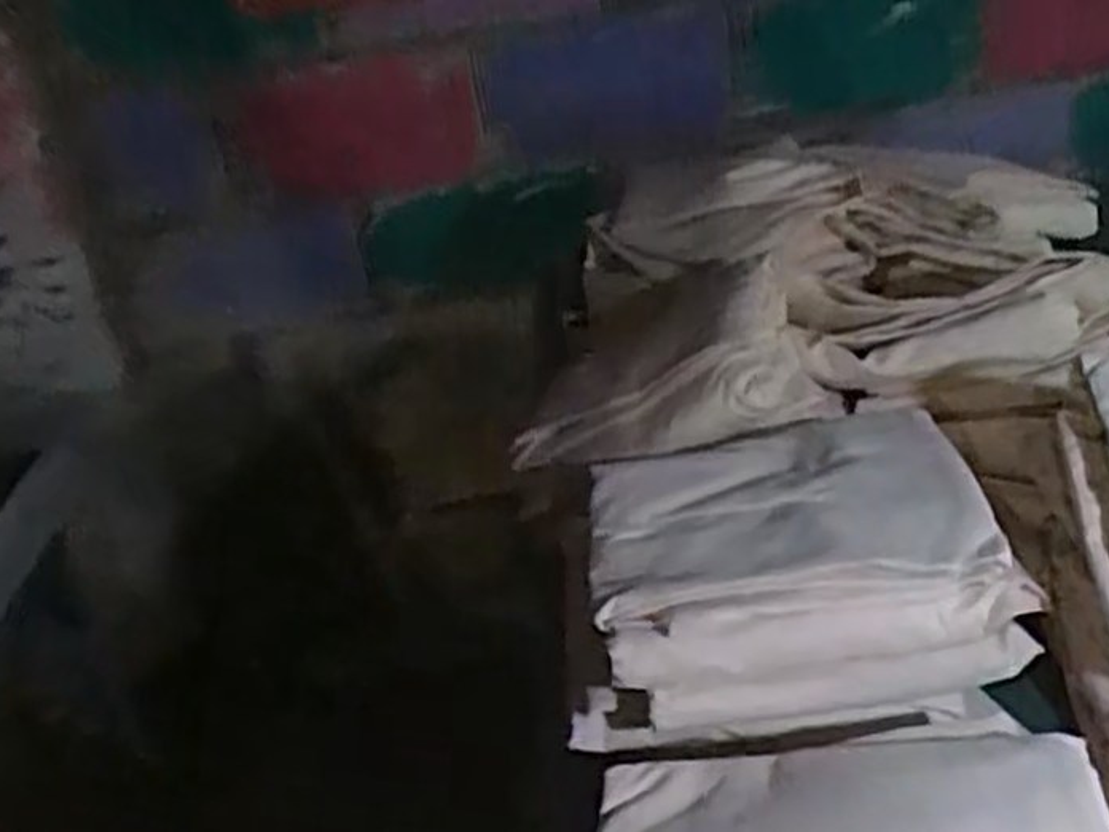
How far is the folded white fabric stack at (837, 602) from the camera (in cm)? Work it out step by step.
Opposite edges: (569, 667), (1045, 595)
Real size ≈ 29.0 cm
Size in the image = √((1045 - 569)² + (667 - 595)²) = 481 px
Focal length ≈ 1170 px
Distance from the camera = focal length × real size / size in the image = 1170 × 29.0 / 481 = 70.5 cm
